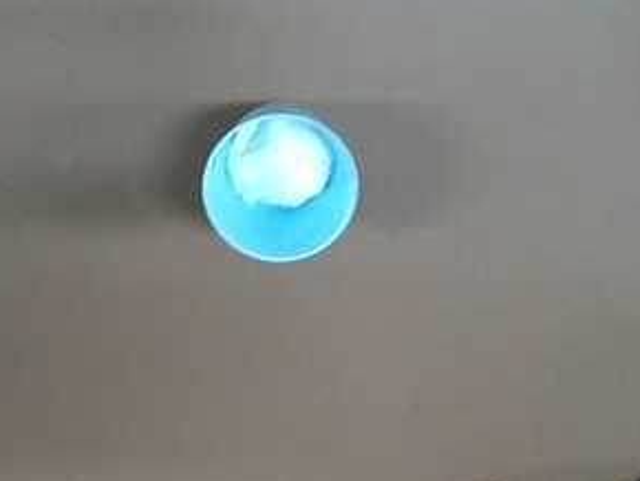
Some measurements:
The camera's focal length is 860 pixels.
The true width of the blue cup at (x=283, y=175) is 8.2 centimetres.
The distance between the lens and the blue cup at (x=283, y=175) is 47.4 centimetres.
